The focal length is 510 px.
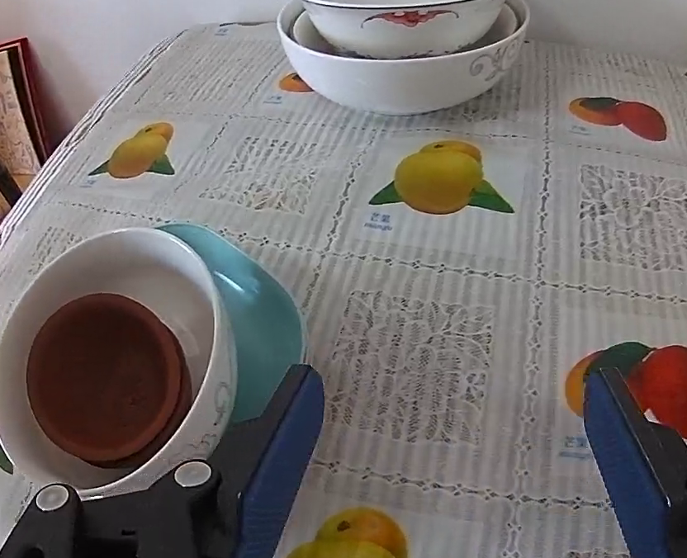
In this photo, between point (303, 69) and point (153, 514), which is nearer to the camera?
point (153, 514)

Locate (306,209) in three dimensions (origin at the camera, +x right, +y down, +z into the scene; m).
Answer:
(-0.024, -0.044, 0.321)

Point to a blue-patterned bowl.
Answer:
(401, 2)

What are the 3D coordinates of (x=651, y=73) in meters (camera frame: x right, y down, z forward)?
(0.281, -0.193, 0.382)

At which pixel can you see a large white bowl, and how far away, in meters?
[401,72], 0.303 meters

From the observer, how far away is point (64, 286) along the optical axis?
221 millimetres

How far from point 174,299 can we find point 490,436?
0.155 meters

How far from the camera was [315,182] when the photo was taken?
335 millimetres

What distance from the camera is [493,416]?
226 millimetres

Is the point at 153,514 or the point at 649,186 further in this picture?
the point at 649,186

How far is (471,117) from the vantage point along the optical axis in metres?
0.360

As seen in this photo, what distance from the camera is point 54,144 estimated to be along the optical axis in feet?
2.472

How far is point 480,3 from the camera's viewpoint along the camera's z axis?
290 mm

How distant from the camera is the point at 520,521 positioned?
195 mm

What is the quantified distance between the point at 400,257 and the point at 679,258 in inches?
6.78

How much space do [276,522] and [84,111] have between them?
77.4 cm

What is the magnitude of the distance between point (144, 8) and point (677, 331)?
0.639 metres

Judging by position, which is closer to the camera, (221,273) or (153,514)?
(153,514)

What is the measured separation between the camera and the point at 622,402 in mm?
91
